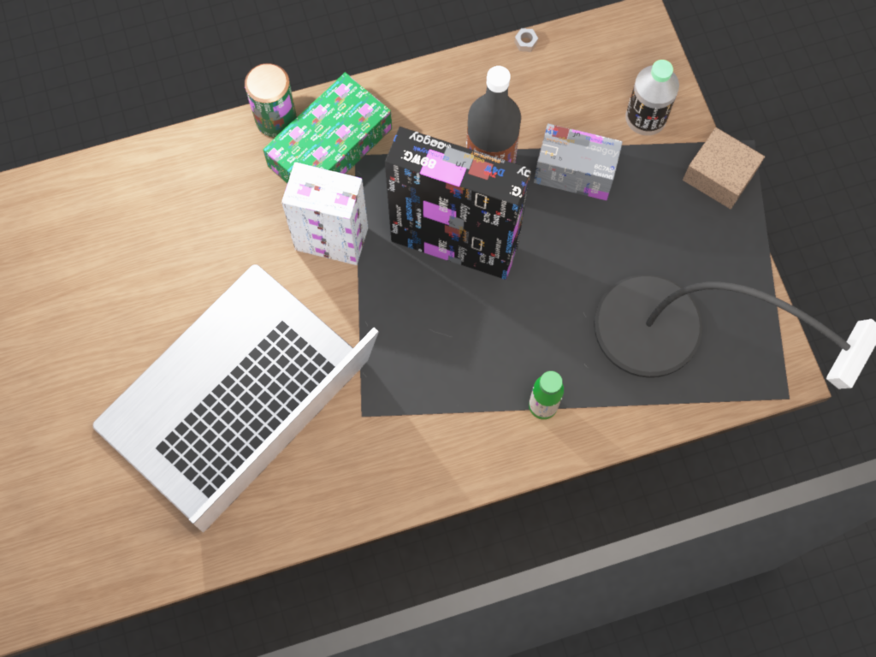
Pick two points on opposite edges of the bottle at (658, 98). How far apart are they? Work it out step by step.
Physical size ≈ 6.3 cm
Edge pixels: (633, 90), (673, 104)
Apparent size = sqrt((673 - 633)^2 + (104 - 90)^2) = 42 px
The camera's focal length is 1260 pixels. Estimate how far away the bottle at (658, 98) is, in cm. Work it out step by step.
Distance from the camera = focal length * physical size / apparent size = 1260 * 6.3 / 42 = 189.0 cm
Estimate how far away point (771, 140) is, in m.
2.69
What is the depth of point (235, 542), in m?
1.78
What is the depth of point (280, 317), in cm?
187.3
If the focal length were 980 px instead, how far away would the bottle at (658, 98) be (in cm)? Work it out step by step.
Distance from the camera = focal length * physical size / apparent size = 980 * 6.3 / 42 = 147.0 cm
